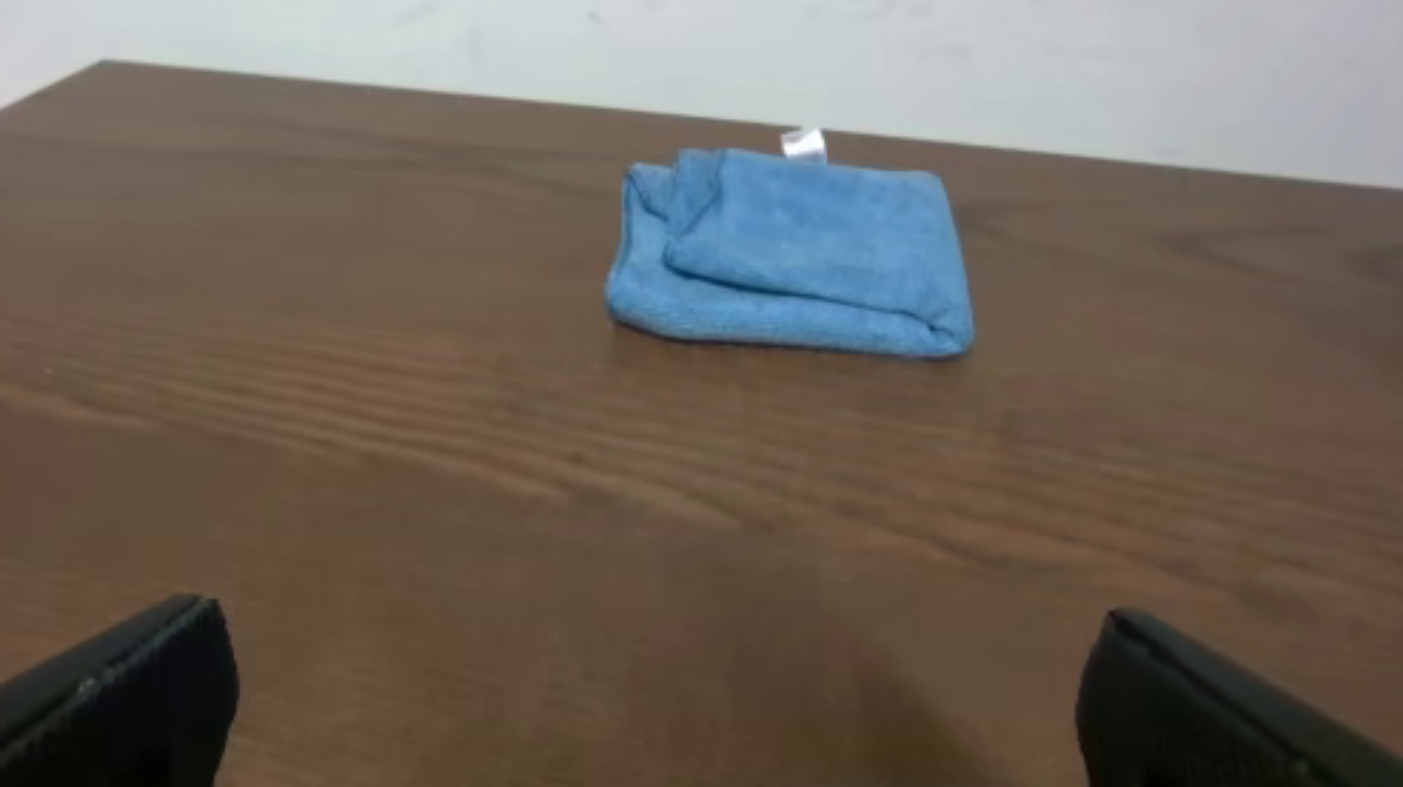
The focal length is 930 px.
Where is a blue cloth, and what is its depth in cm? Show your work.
Position in the image: (779, 252)
Endpoints: (623, 237), (961, 263)
Apparent size = √((961 - 623)² + (263 - 237)²) = 339 px
Actual size ≈ 15.5 cm
Depth = focal length × actual size / apparent size = 930 × 15.5 / 339 = 42.5 cm
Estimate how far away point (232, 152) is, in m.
0.569
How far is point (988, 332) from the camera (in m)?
0.418
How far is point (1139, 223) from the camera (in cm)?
50.6
